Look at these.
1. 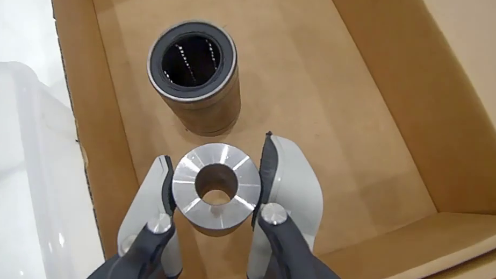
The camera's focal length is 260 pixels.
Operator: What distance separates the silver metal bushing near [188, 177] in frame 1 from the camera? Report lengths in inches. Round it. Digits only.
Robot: 4
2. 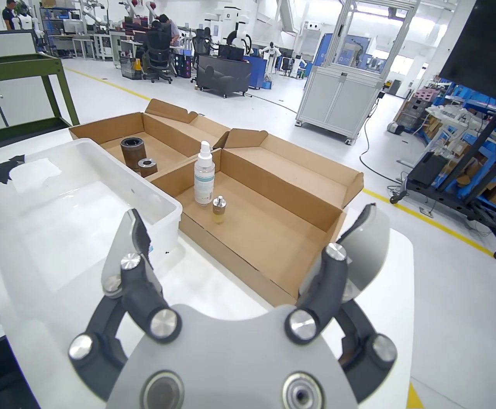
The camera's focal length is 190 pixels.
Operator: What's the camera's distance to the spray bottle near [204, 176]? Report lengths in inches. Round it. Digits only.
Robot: 14
